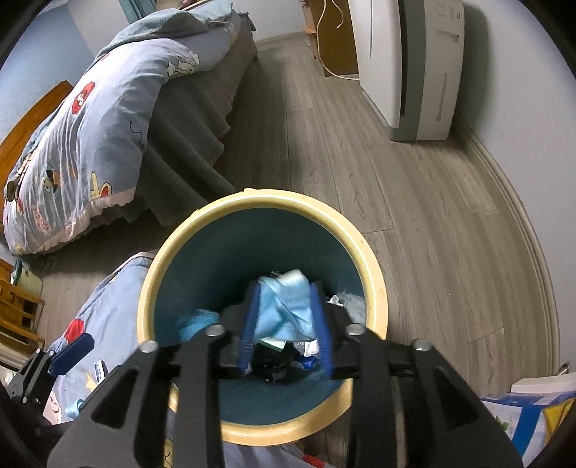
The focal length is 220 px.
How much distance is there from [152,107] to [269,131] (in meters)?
0.571

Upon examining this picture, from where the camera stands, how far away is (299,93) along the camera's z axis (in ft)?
2.910

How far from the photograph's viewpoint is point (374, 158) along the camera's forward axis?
58.2cm

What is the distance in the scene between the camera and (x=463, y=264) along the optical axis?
0.378 meters

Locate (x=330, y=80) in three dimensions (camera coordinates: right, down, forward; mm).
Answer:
(229, -788, 908)

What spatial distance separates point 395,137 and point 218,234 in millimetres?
618

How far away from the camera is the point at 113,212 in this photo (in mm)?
457

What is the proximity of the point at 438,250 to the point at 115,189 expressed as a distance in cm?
61.0

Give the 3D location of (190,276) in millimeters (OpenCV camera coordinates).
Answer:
(-125, 53, 271)

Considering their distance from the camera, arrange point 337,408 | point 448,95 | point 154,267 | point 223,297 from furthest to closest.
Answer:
point 448,95 > point 223,297 > point 154,267 > point 337,408

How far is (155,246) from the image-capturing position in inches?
24.27

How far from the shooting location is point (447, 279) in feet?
1.236

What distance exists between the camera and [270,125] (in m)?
0.784

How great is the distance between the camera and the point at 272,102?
889 millimetres

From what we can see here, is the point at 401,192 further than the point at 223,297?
Yes

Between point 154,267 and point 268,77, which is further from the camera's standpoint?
point 268,77

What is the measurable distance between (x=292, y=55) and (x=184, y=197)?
164.7 centimetres

